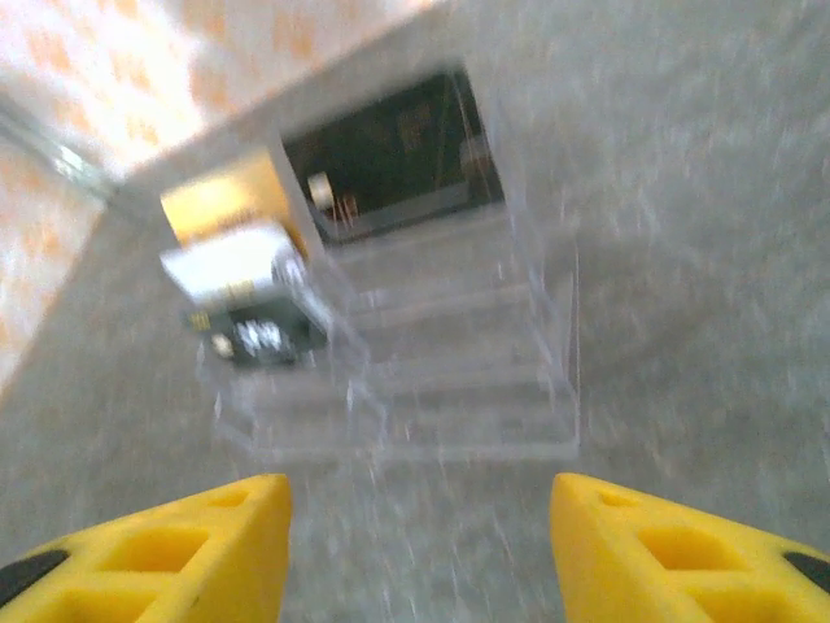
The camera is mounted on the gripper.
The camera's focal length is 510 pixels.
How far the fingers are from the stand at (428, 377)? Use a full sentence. Distance from the claw tips to the stand at (428, 377) is estimated at 0.166m.
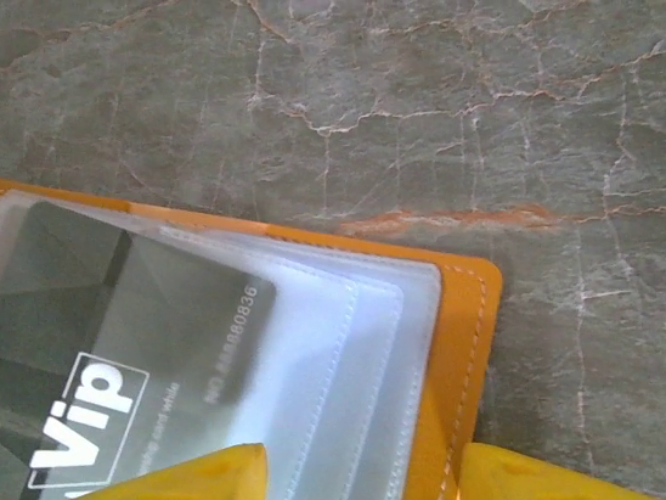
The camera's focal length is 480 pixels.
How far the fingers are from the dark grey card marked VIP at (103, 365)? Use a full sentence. Distance from the claw tips to the dark grey card marked VIP at (103, 365) is estimated at 0.068m.
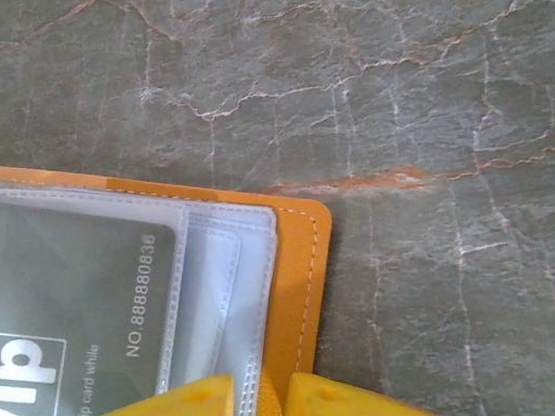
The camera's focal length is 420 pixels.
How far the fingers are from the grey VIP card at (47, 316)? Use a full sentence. Distance from the claw tips to the grey VIP card at (47, 316) is estimated at 0.052m.
